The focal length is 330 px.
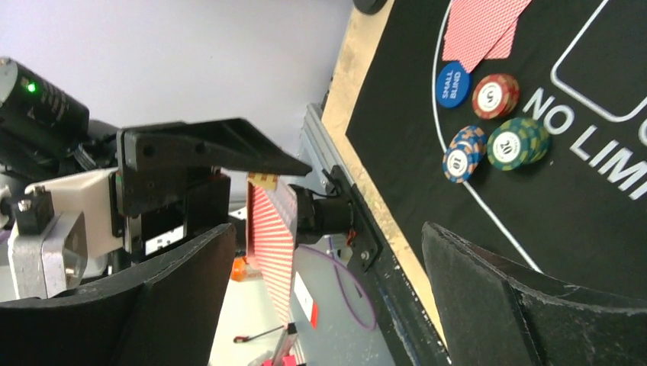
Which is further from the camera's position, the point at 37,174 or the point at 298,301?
the point at 298,301

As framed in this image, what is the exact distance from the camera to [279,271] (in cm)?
19.2

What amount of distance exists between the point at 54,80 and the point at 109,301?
0.675 m

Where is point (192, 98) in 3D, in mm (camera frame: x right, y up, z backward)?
(-272, 176, -655)

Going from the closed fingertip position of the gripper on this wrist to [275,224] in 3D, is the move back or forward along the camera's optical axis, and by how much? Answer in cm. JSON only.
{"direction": "forward", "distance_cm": 4.5}

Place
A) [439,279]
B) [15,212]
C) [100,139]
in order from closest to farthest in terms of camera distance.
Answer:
[439,279], [15,212], [100,139]

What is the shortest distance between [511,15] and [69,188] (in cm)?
37.1

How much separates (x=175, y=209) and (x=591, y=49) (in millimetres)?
340

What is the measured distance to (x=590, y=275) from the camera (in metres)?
0.249

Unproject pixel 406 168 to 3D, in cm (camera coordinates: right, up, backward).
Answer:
(10.3, 2.6, -44.7)

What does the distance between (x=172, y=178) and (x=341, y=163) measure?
406 millimetres

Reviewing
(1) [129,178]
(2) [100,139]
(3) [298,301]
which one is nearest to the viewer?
(1) [129,178]

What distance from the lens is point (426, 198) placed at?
413 millimetres

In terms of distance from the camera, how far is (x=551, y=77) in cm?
26.9

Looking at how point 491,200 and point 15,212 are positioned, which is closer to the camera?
point 15,212

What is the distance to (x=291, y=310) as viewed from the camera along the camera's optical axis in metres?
0.911

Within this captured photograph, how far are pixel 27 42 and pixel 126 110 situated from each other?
6.46 inches

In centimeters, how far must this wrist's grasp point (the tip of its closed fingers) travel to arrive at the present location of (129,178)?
14.4

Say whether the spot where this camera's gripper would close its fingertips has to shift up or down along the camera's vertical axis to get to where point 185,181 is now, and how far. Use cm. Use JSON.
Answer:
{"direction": "up", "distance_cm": 3.1}

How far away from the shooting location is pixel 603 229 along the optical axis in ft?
0.787

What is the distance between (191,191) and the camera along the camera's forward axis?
25.9 cm

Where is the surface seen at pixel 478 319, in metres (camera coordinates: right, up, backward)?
(0.041, -0.037, -0.091)

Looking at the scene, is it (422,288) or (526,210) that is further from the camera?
(422,288)

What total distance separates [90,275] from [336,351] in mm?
452

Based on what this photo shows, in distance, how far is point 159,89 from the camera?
0.620 meters

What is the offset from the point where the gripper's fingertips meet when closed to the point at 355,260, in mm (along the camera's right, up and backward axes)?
(47, -98, -418)

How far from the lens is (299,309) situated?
85.6 centimetres
